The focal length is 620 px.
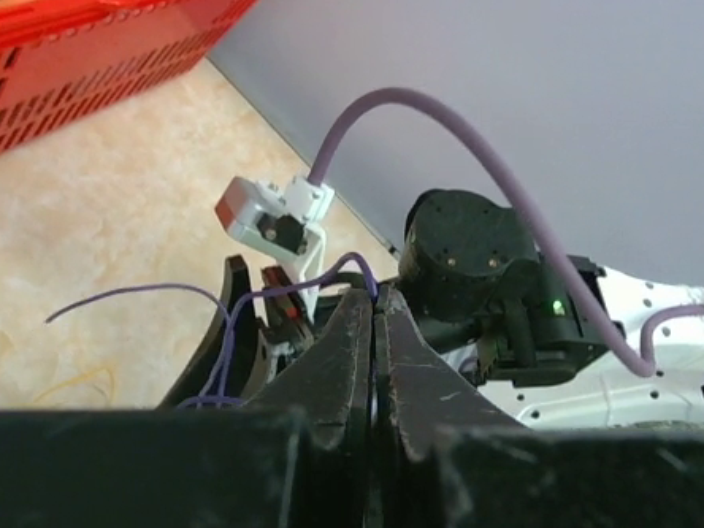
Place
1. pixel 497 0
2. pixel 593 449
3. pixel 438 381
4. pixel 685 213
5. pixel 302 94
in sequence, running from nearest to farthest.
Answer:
pixel 593 449, pixel 438 381, pixel 497 0, pixel 685 213, pixel 302 94

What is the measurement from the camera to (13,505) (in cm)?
3.3

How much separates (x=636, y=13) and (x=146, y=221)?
1.790 feet

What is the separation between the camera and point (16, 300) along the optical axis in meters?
0.515

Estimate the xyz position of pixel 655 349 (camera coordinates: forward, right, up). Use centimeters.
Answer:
(40.5, 20.0, -5.6)

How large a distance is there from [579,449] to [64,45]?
480mm

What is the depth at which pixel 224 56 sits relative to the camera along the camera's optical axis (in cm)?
82.0

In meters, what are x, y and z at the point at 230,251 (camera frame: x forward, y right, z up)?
(0.675, -0.131, 0.014)

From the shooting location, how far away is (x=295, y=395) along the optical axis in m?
0.085

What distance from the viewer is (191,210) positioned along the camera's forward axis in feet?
2.187

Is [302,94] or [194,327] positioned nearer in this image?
[194,327]

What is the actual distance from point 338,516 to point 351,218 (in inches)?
30.39

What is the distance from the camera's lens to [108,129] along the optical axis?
25.49 inches

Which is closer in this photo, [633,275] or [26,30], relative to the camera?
[26,30]

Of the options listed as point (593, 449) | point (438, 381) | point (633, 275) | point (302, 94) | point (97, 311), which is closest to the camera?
point (593, 449)

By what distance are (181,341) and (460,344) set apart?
307mm

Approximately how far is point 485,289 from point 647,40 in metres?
0.459

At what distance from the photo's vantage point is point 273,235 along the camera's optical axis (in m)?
0.312

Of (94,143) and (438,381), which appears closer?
(438,381)

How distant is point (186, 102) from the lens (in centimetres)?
73.3

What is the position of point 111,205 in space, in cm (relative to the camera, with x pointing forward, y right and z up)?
(61.0, -23.5, 5.8)

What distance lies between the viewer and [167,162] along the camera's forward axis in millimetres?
676

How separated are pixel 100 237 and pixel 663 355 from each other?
48.7cm
